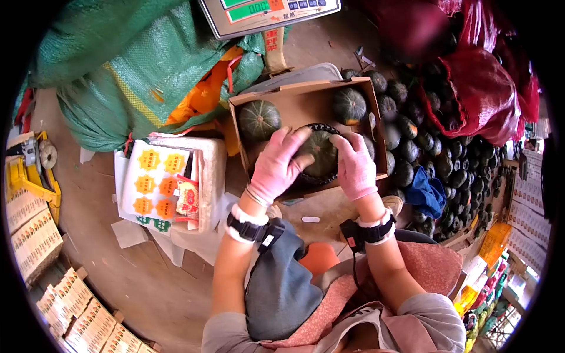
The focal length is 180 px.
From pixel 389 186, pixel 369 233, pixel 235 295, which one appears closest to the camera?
pixel 235 295

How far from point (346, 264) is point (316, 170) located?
246mm

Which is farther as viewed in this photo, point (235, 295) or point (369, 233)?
point (369, 233)

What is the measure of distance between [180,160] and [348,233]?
0.414 m

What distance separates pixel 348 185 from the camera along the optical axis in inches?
12.22

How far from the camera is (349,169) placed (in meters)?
0.301

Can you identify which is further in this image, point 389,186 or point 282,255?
point 389,186

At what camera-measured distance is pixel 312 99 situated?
421mm

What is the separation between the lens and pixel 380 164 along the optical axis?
0.401m

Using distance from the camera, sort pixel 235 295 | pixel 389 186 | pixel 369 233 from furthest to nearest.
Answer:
pixel 389 186 → pixel 369 233 → pixel 235 295

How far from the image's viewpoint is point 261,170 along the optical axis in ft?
1.071

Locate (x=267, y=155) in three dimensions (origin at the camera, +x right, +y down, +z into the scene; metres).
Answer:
(-0.020, -0.043, 0.325)

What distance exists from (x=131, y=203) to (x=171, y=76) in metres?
0.322

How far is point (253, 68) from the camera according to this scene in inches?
14.84

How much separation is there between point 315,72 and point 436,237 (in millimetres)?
968

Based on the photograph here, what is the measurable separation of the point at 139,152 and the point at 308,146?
0.359 metres

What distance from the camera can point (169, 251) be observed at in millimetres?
598

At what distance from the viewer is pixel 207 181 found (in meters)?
0.405

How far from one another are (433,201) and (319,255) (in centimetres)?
48.7

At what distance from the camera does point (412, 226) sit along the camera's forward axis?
2.080ft

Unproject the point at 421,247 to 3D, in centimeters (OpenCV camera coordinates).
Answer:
(32.1, 15.4, 28.8)

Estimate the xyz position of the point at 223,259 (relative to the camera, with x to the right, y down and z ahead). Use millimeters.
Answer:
(-103, 151, 304)
